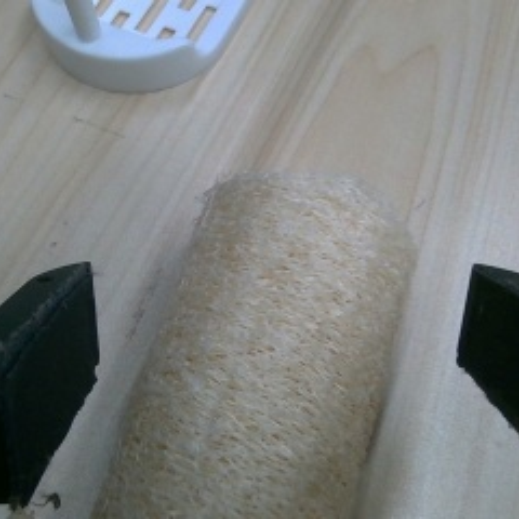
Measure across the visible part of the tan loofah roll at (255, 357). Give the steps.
Real size ≈ 4.4 cm
Endpoints: (161, 330), (381, 395)
Size in the image = √((381 - 161)² + (395 - 330)²) = 229 px
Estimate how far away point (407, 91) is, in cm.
15.9
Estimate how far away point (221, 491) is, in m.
0.07
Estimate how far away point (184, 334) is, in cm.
8.6
